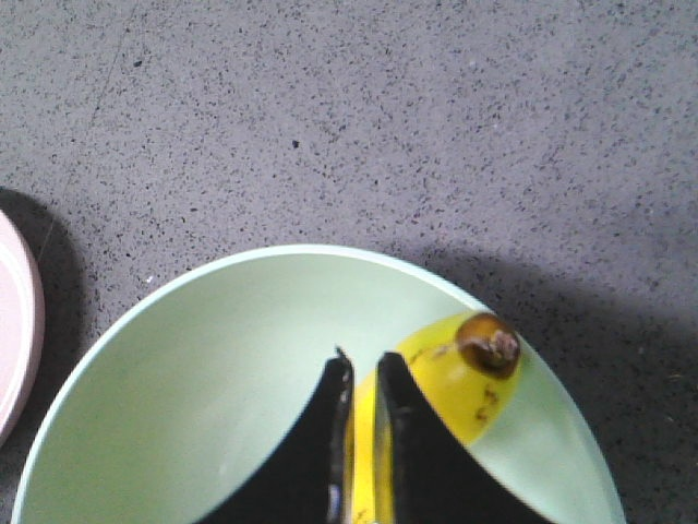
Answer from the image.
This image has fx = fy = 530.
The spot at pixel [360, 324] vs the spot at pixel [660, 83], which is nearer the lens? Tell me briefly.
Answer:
Pretty sure it's the spot at pixel [360, 324].
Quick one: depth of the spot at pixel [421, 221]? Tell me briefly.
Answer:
The spot at pixel [421, 221] sits about 27.9 cm away.
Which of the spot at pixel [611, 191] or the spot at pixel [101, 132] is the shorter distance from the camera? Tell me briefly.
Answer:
the spot at pixel [611, 191]
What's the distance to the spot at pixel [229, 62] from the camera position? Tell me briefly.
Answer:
33.3 cm or so.
